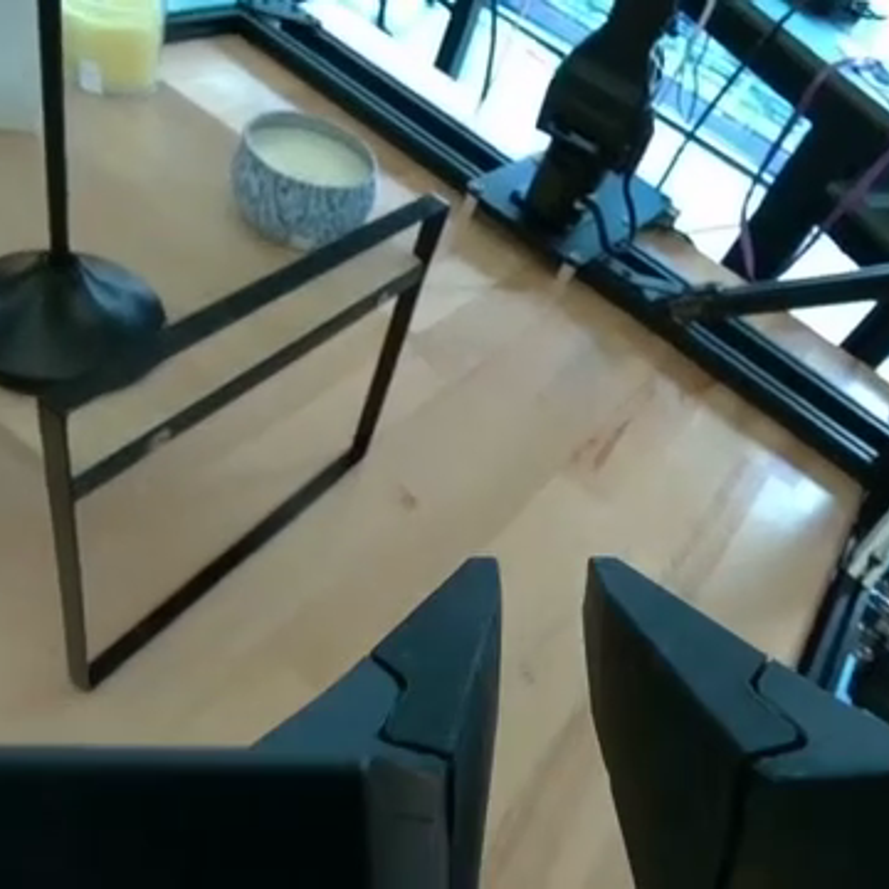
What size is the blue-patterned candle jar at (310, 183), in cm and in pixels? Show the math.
Physical span ≈ 5.9 cm
Edge pixels: (235, 158), (371, 203)
Span in pixels = sqrt((371 - 235)^2 + (203 - 158)^2) = 143 px
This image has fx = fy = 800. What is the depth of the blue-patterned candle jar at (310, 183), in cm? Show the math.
Distance = focal length * physical span / span in pixels = 800 * 5.9 / 143 = 33.0 cm
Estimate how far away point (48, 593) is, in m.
0.367
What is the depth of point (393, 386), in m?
0.534
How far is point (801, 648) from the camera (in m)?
0.510
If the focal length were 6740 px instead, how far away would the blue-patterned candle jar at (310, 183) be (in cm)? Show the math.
Distance = focal length * physical span / span in pixels = 6740 * 5.9 / 143 = 278.1 cm
